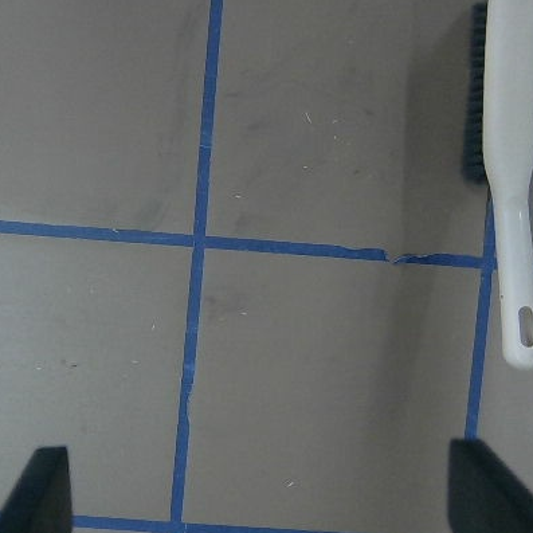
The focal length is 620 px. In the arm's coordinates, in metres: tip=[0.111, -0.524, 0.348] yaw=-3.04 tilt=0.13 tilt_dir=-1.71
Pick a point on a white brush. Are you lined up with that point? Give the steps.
White brush: pixel (514, 30)
Where the gripper would land: (214, 314)
Offset right in the picture ~ 0.218 m
Offset up in the picture ~ 0.206 m
Picture right, in the arm's axes = (cos(yaw), sin(yaw)) = (cos(-3.04), sin(-3.04)) = (-0.995, -0.101)
Picture up, in the arm's axes = (-sin(yaw), cos(yaw)) = (0.101, -0.995)
Move = offset right * picture right + offset up * picture up = 0.218 * (-0.995, -0.101) + 0.206 * (0.101, -0.995) = (-0.196, -0.227) m
Goal = tip + move = (0.111, -0.524) + (-0.196, -0.227) = (-0.085, -0.751) m
Length of the move = sqrt((-0.196)**2 + (-0.227)**2) = 0.300 m
Lined up (within 0.02 m)? 0.300 >= 0.02, so no
